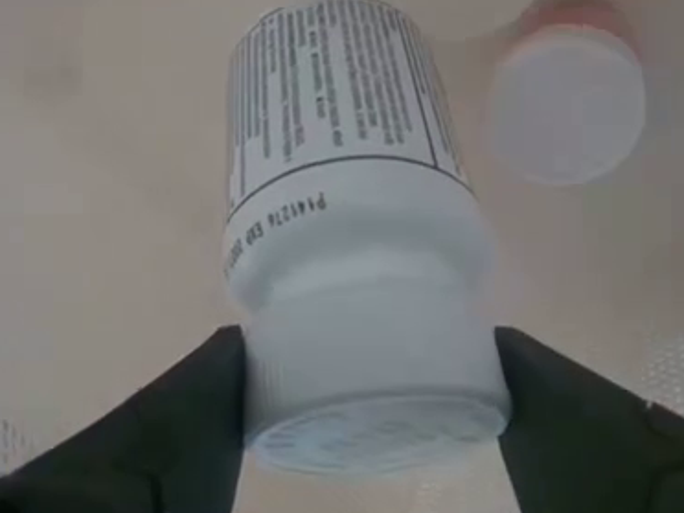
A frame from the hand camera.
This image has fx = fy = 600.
how far away is the white labelled pill bottle @ x=352, y=138 from the camera in this shot
Answer in a sentence.
Answer: The white labelled pill bottle @ x=352, y=138 lies at roughly 10 centimeters from the camera.
The spot at pixel x=328, y=98 or the spot at pixel x=151, y=350, which one's closer? Answer in a sentence.
Answer: Comparing the spot at pixel x=151, y=350 and the spot at pixel x=328, y=98, the smaller distance from the camera belongs to the spot at pixel x=328, y=98.
Estimate the camera's range to the spot at pixel x=637, y=30. Answer in a sentence.
Answer: The range from the camera to the spot at pixel x=637, y=30 is 19 centimeters.
What's the difference between how far the spot at pixel x=41, y=317 is and how far the spot at pixel x=271, y=438 is from the camera? Answer in a sentence.
Answer: Subtracting the depth of the spot at pixel x=271, y=438 from that of the spot at pixel x=41, y=317 gives 33 centimeters.
Measure the straight-line distance from the spot at pixel x=151, y=350 to the white labelled pill bottle @ x=352, y=138. Answer in a sentence.
Answer: The straight-line distance between the spot at pixel x=151, y=350 and the white labelled pill bottle @ x=352, y=138 is 33 centimeters.
Tell me the distance between the spot at pixel x=328, y=98 and the spot at pixel x=637, y=30. Answer in a sentence.
Answer: The spot at pixel x=328, y=98 and the spot at pixel x=637, y=30 sit about 14 centimeters from each other.
Work out how far the spot at pixel x=247, y=241 is from the spot at pixel x=304, y=133. Answer in a sentence.
Answer: The vector from the spot at pixel x=247, y=241 to the spot at pixel x=304, y=133 has a length of 2 centimeters.
I need the actual distance from the spot at pixel x=41, y=317 to the spot at pixel x=271, y=438, not the on-screen one. Answer in a sentence.
Answer: The straight-line distance between the spot at pixel x=41, y=317 and the spot at pixel x=271, y=438 is 39 centimeters.
